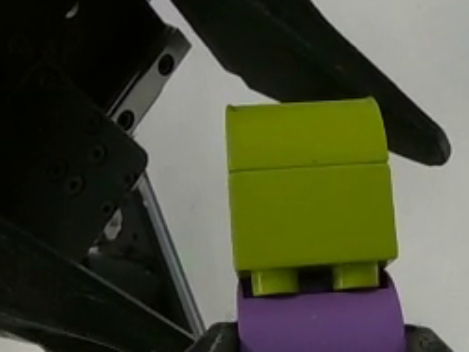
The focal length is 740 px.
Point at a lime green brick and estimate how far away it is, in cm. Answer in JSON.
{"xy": [324, 133], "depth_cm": 14.5}
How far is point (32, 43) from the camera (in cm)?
16.2
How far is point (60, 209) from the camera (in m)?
0.184
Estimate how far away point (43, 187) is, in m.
0.179
